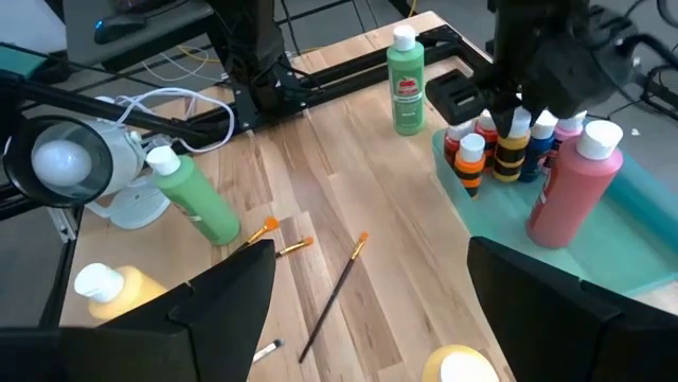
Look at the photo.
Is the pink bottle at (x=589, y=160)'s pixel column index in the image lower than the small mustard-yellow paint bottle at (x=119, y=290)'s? no
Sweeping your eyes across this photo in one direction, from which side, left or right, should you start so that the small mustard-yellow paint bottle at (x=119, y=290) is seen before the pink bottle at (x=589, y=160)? left
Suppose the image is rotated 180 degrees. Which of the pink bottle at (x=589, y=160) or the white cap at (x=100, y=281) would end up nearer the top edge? the white cap
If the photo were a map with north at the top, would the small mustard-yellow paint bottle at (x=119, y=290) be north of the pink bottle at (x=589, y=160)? no
